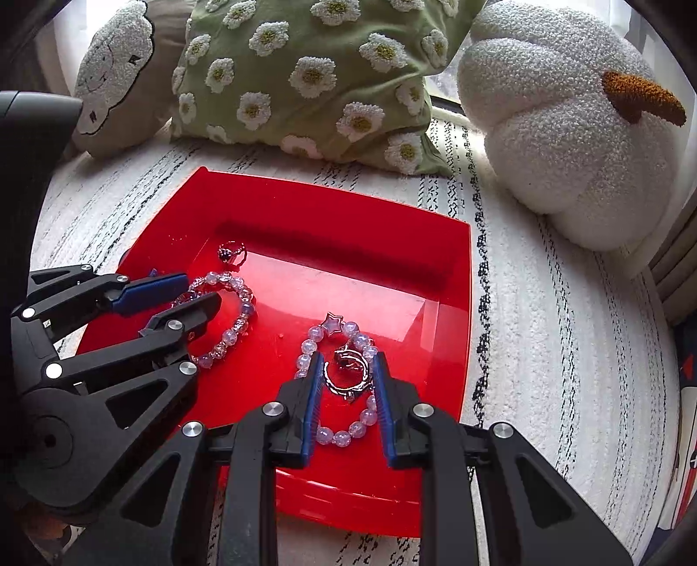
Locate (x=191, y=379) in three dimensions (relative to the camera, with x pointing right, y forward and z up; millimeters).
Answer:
(-57, 83, -33)

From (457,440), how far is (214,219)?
22.9cm

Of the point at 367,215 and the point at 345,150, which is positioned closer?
the point at 367,215

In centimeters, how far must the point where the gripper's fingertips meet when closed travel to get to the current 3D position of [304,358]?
3.7

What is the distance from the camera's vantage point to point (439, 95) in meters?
0.353

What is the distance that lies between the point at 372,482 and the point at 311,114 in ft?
0.998

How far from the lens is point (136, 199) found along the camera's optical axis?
0.241m

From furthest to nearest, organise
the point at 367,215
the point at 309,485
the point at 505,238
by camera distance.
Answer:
the point at 505,238 → the point at 367,215 → the point at 309,485

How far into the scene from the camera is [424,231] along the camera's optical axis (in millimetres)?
172

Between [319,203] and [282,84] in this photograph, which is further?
[282,84]

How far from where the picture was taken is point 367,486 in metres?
0.125

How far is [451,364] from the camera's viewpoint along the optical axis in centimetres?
13.1

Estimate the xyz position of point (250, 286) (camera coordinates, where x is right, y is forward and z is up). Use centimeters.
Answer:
(-7.0, 18.7, 0.3)

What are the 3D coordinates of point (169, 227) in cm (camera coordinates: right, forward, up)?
(-12.6, 15.7, 4.4)

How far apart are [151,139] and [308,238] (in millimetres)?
408

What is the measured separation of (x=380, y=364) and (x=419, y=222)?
0.101m

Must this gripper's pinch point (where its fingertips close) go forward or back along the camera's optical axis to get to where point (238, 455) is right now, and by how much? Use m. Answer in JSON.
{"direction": "back", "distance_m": 0.071}

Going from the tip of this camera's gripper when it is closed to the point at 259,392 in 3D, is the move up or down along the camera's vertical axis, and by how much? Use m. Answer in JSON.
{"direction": "down", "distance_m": 0.027}

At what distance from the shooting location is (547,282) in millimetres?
208

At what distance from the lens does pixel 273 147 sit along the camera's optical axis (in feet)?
0.942

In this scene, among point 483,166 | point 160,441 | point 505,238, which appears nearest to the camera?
point 160,441

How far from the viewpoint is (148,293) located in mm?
119

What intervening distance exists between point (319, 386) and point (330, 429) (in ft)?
0.195

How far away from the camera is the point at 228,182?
17.9 centimetres

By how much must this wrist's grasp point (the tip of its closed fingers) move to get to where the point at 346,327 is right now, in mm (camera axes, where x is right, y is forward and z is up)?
(-1, 30, 14)

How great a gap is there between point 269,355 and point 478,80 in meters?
0.331

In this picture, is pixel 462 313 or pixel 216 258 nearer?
pixel 462 313
